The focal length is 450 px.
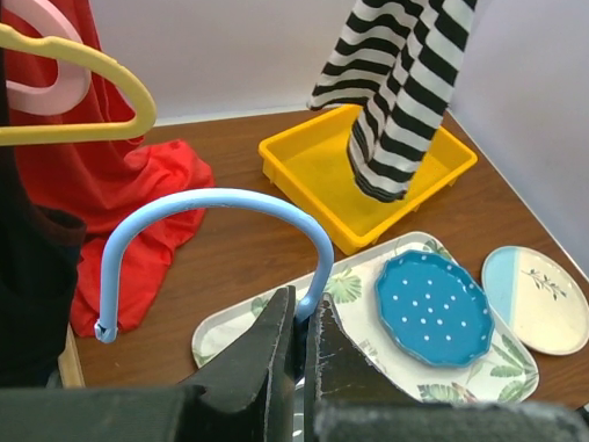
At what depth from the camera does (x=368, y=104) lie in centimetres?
67.5

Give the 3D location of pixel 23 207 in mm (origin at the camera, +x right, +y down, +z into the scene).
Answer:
(-197, -10, 344)

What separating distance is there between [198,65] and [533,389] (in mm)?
754

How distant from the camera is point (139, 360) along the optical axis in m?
0.57

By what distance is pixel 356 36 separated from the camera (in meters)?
0.58

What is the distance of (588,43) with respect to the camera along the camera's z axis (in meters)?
0.79

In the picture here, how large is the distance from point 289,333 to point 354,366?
0.93 inches

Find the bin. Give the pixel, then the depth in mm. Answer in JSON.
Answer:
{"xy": [311, 164], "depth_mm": 837}

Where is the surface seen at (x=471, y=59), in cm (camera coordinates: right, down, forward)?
(41.9, -38.2, 104.0)

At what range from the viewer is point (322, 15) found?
81.8cm

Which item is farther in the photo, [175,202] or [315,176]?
[315,176]

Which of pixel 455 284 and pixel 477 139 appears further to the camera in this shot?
pixel 477 139

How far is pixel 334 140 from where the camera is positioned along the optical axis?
890 mm

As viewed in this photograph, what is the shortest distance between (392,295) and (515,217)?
37.5cm

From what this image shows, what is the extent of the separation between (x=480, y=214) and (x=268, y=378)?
866 mm

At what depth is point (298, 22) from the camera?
81.1 centimetres

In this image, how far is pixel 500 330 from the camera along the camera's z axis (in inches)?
27.23

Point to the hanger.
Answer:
[230,198]

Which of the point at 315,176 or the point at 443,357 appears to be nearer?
the point at 443,357
